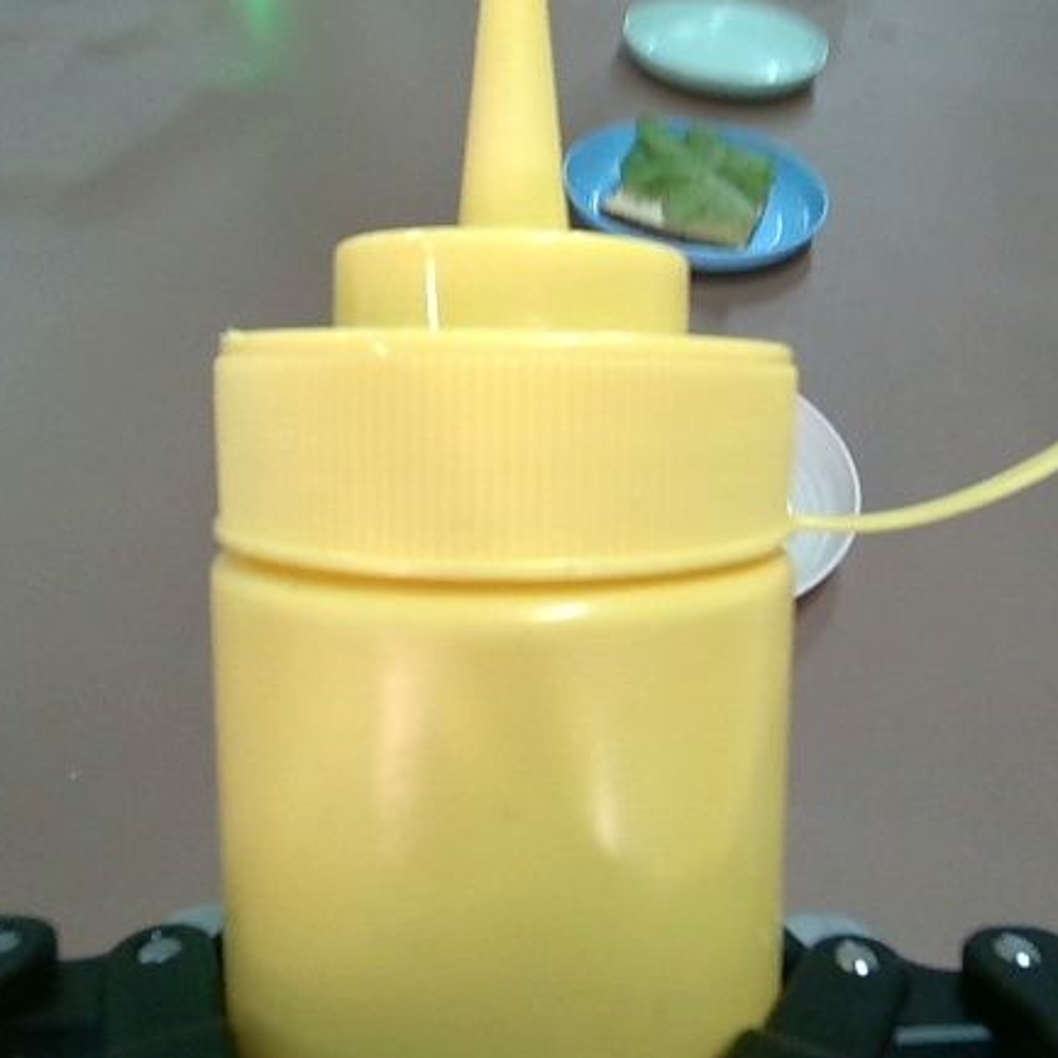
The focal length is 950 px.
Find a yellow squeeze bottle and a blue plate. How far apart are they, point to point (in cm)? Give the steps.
Yellow squeeze bottle: at (502, 582), depth ≈ 7.7 cm
Blue plate: at (800, 201), depth ≈ 70.8 cm
Offset across the image ≈ 28.8 cm
Depth offset = 70.8 - 7.7 = 63.1 cm
Straight-line distance = sqrt(offset across the image^2 + depth offset^2) = sqrt(28.8^2 + 63.1^2) = 69.4 cm
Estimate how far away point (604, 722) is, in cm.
7.9
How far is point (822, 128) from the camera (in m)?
0.84
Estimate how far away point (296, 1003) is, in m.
0.09
